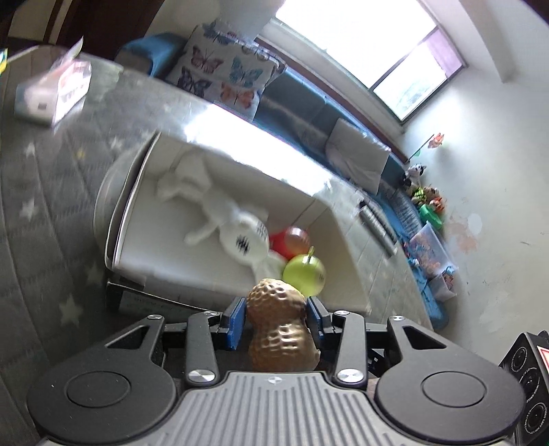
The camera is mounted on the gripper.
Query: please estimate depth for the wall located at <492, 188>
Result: 62.9 inches
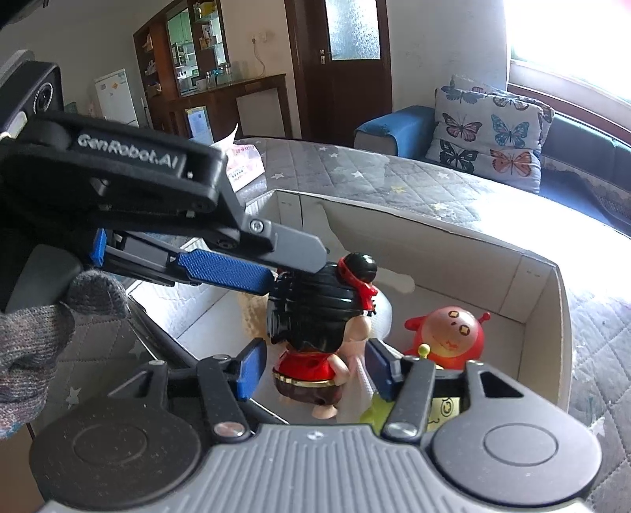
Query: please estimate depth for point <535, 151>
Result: 41.1 inches
